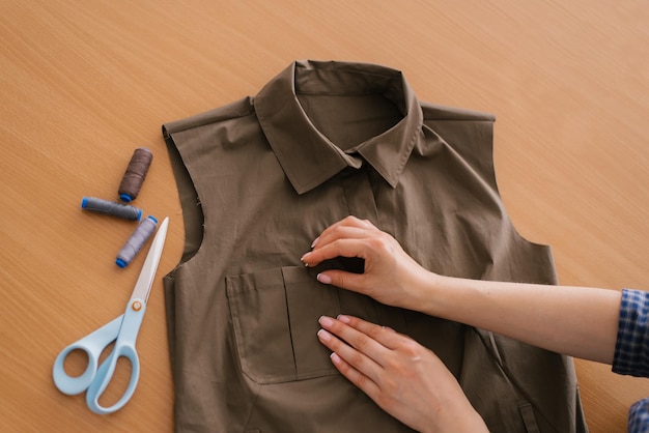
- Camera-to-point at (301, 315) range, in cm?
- 97.5 cm.
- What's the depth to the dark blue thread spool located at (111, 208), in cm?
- 98.9 cm.
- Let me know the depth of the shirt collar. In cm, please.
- 100.3 cm.
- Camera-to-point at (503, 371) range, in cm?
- 99.0 cm.
